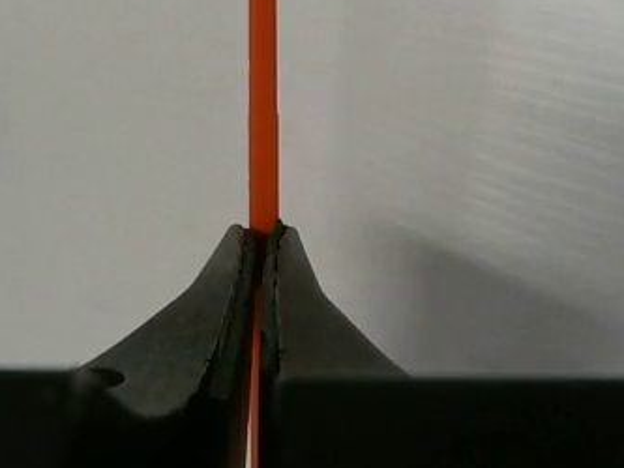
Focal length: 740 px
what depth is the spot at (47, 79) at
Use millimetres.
About 266 mm from the camera.
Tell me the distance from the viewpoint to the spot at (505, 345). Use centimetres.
Its depth is about 20.5 cm.
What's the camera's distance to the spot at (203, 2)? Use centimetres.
Maybe 22.7 cm.
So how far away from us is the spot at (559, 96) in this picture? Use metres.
Roughly 0.184 m from the viewpoint.
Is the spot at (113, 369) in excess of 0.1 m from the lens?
no
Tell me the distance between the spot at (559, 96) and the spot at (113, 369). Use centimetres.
I'd say 14.3 cm.
